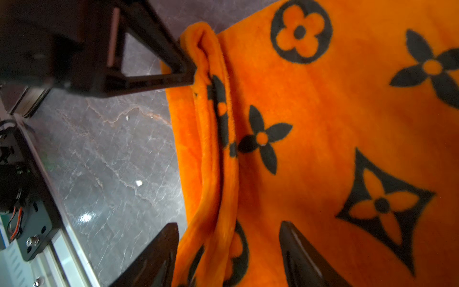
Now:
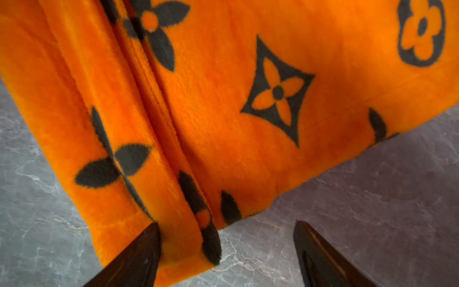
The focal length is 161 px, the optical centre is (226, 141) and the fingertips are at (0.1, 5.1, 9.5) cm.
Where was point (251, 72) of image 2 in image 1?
[349, 181]
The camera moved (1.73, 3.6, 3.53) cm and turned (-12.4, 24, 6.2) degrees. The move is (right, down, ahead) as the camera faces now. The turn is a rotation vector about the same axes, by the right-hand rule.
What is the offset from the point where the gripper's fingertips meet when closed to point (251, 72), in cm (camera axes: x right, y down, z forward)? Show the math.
In image 1: (349, 181)
Lens distortion: small, but non-square pixels can throw off triangulation
Depth by eye ≈ 11.3 cm
Right of the camera ≈ 1.8 cm
Down from the camera ≈ -4.5 cm
Offset = (right, down, depth) - fingertips = (1.8, -4.5, 11.3) - (0.1, 5.1, 9.5) = (1.7, -9.6, 1.8) cm
Is that point where the fingertips would close? no
